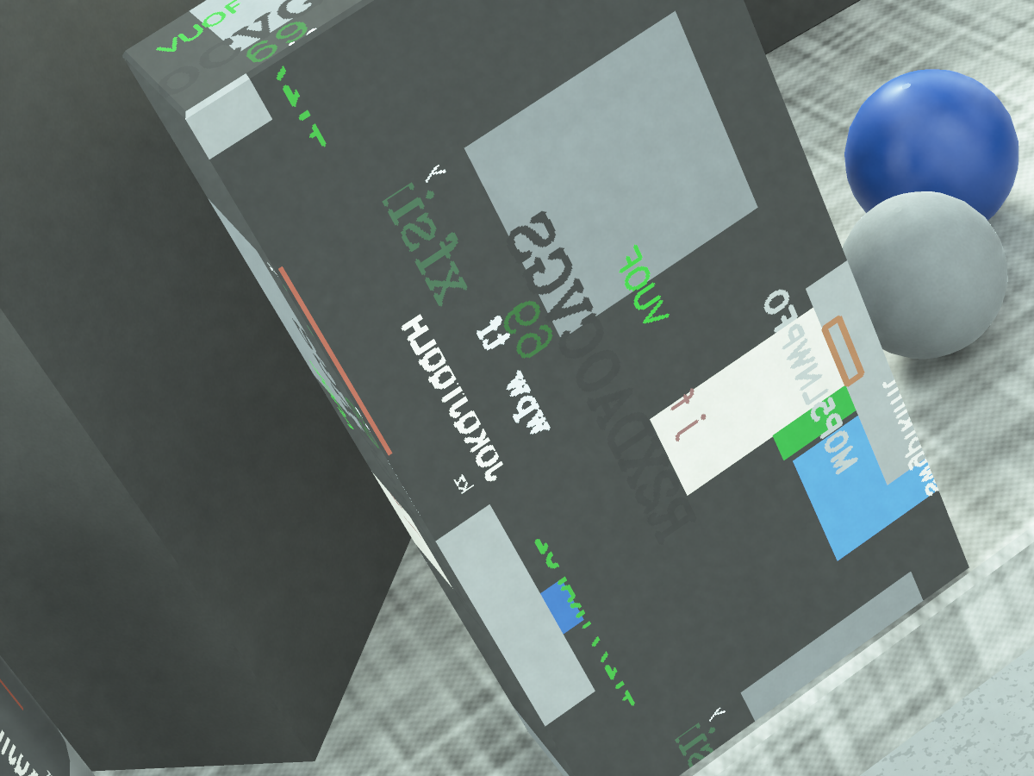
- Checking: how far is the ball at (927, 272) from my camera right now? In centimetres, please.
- Roughly 49.3 cm
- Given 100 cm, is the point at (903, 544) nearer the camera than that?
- Yep
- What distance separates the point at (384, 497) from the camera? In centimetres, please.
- Roughly 54.0 cm
